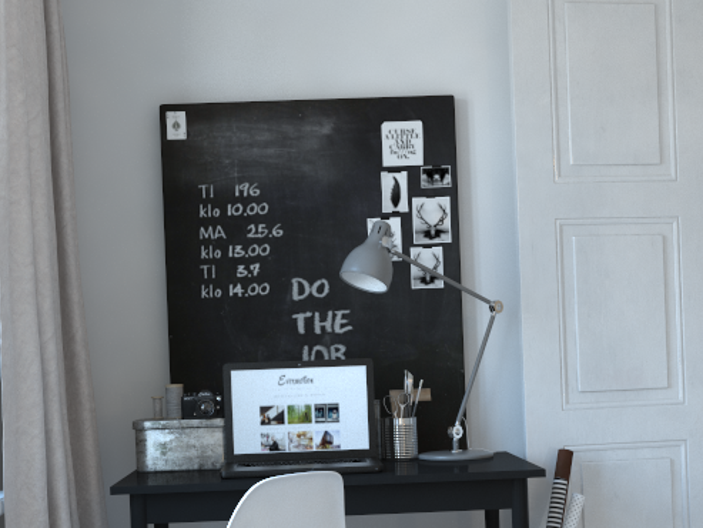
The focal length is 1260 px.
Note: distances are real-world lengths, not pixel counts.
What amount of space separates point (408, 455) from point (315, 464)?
0.40m

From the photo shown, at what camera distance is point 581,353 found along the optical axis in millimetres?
4007

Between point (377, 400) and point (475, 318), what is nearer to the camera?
point (377, 400)

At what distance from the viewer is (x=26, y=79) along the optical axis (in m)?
3.43

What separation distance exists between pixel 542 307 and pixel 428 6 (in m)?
1.06

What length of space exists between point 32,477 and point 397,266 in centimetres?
140

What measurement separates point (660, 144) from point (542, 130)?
1.32 ft

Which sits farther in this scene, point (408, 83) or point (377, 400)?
point (408, 83)

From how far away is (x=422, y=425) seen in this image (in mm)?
4058

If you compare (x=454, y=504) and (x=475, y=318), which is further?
(x=475, y=318)

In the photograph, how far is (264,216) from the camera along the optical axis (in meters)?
4.09

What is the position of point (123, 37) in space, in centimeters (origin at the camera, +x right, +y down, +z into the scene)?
(-74, -73, 417)

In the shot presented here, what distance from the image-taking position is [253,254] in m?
4.08

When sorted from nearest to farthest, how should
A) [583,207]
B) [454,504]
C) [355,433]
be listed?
[454,504]
[355,433]
[583,207]

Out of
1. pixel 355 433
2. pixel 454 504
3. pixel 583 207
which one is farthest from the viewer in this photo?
pixel 583 207

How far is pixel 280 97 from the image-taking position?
4.18 metres

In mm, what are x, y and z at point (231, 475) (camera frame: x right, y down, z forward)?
(-324, 573, 3388)

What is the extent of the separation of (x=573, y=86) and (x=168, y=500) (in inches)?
72.1

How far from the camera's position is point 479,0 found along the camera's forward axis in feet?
13.9

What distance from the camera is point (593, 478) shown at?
13.1 feet

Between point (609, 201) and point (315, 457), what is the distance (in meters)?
1.25

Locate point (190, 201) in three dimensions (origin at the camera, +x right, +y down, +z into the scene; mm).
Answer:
(-517, -197, 4084)

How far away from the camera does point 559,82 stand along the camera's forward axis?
4.07 m
